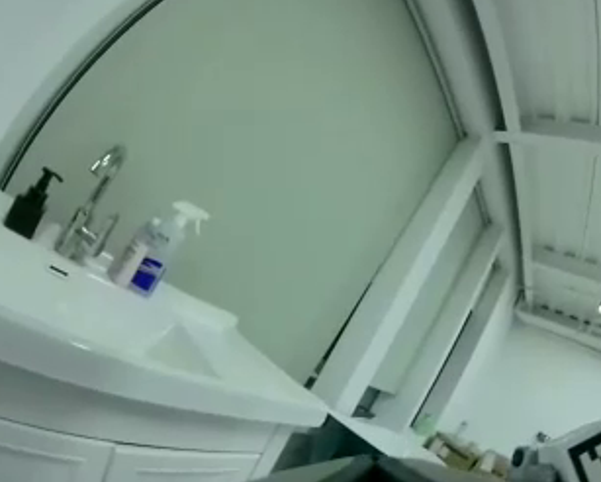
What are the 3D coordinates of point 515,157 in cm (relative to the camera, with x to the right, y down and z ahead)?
(150.6, -69.2, 181.5)

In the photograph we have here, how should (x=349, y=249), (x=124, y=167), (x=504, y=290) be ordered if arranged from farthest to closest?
(x=504, y=290)
(x=349, y=249)
(x=124, y=167)

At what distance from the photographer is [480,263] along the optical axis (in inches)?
89.90

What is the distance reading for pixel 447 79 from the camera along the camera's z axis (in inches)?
64.58

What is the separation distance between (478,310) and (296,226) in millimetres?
2536

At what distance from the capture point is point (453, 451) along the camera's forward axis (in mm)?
2055

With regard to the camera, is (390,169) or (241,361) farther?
(390,169)

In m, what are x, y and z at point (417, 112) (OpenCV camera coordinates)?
(0.626, -0.757, 1.590)

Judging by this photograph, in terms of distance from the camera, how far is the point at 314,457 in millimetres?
934

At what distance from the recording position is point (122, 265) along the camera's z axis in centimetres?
66.6

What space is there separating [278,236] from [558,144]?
1862 millimetres

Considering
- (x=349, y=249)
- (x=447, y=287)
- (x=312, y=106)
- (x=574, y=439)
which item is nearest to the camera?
(x=574, y=439)

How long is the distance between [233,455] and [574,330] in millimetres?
4349

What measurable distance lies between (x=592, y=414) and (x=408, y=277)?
357.8cm

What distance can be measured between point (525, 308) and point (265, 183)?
13.179 ft

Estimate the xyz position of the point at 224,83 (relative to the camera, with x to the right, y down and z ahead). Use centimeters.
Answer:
(-26.4, -52.2, 99.0)

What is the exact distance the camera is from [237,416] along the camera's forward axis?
413mm

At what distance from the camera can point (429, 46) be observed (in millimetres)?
1498

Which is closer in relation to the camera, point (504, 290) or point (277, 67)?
point (277, 67)

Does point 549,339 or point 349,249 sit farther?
point 549,339

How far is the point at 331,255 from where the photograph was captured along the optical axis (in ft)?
4.748

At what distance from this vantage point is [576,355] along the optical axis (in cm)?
261.7

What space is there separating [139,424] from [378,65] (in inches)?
62.51
